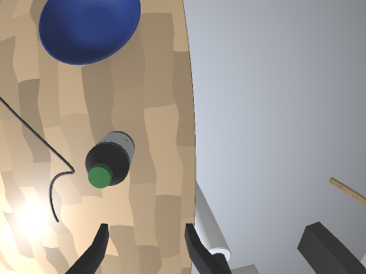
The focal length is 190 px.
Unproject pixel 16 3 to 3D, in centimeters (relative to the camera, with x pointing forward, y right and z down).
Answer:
(25.3, -35.7, -33.1)

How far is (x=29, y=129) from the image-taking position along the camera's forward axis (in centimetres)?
32.4

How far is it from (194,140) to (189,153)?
0.091ft

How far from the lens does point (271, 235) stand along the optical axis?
1.574 meters

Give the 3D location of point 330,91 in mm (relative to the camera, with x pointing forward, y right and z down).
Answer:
(1369, 1325, -420)

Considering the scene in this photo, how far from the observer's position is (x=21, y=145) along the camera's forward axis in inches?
12.85

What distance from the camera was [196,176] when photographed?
4.309 ft

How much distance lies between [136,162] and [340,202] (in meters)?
2.478

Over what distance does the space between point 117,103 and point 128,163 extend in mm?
136

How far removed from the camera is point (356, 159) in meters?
1.611

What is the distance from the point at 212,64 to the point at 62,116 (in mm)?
1034

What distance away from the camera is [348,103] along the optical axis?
56.52 inches

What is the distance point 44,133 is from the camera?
0.333m

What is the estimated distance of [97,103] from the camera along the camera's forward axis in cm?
34.1

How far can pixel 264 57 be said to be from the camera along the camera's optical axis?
1.220m

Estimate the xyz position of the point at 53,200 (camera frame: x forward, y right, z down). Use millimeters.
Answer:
(365, -299, 149)
